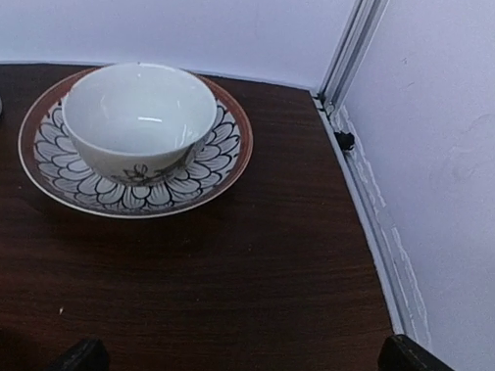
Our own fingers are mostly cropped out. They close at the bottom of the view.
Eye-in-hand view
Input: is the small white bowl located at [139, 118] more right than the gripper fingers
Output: no
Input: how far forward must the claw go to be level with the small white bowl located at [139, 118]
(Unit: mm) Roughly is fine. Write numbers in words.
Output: two hundred fourteen millimetres
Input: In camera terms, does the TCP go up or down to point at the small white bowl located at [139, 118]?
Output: up
